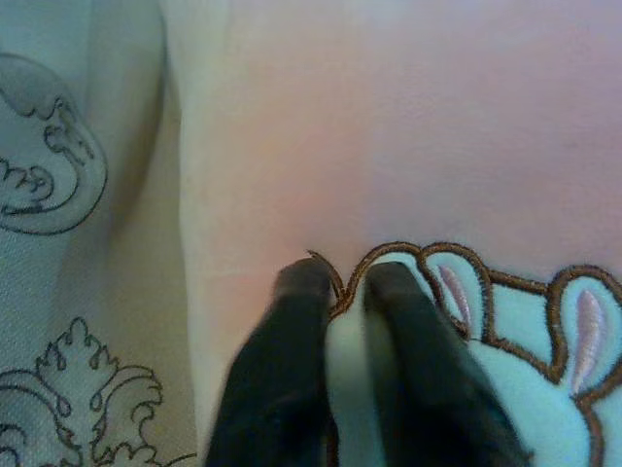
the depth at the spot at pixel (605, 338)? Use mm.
88 mm
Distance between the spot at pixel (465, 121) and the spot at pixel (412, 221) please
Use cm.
3.1 cm
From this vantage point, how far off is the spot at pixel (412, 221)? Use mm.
105 mm
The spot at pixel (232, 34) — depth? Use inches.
5.3 in
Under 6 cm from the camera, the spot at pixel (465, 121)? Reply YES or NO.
NO
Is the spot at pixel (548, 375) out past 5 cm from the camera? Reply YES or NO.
YES
